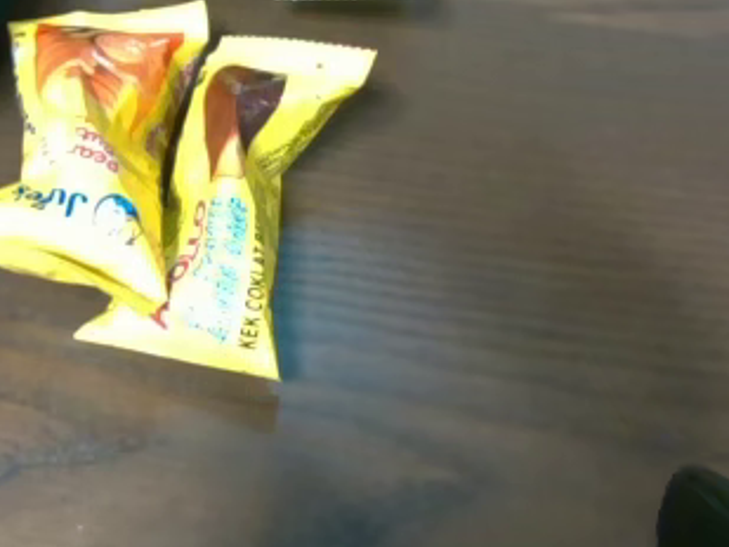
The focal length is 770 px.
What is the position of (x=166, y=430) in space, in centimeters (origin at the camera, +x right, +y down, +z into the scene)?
(-5.1, 4.0, 19.2)

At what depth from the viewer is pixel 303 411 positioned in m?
0.20

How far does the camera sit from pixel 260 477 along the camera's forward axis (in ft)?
0.62

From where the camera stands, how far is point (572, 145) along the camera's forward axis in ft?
0.85

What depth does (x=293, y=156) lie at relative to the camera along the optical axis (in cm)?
22.7

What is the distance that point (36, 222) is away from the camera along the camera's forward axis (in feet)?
0.57

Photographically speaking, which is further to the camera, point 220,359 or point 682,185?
point 682,185

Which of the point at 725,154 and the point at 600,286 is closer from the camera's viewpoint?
the point at 600,286

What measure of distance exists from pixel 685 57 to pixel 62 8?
225mm

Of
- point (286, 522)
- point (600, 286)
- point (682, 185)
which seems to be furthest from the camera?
point (682, 185)

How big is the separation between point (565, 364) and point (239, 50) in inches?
5.17

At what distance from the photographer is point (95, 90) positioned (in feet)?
0.65

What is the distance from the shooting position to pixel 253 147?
0.687 ft

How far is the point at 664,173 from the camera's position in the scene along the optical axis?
0.842 ft

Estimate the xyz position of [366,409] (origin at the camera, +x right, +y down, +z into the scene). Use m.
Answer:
(0.000, 0.035, 0.203)

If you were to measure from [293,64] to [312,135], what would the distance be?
0.02 metres

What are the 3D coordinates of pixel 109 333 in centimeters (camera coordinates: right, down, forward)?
(-6.6, 1.6, 19.2)

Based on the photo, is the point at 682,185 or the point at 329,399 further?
the point at 682,185

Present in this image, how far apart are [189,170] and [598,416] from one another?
12.7cm

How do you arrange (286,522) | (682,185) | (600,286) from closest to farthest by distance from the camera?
1. (286,522)
2. (600,286)
3. (682,185)

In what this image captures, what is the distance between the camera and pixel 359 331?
0.21 meters

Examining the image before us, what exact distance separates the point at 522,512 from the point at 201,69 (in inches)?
6.24

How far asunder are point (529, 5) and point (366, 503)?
19.5 cm
